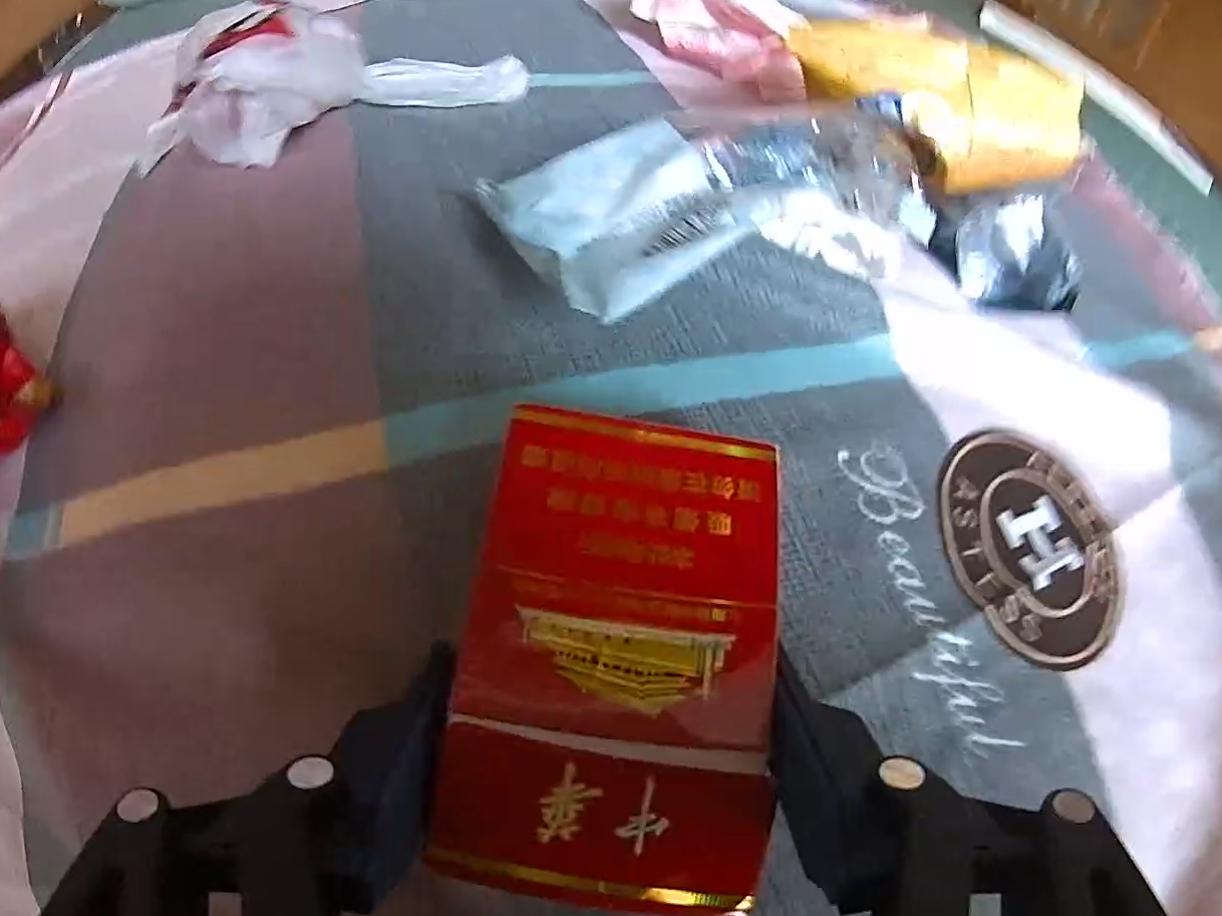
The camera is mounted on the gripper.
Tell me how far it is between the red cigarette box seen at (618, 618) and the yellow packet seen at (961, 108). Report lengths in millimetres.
195 millimetres

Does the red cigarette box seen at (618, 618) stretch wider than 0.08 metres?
no

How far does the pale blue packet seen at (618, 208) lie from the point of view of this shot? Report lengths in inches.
6.2 inches

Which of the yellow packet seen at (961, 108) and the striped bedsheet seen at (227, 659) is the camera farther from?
the yellow packet

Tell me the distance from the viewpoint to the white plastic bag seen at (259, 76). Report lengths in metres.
0.156 metres

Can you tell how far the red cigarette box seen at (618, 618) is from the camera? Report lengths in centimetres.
10.5 centimetres

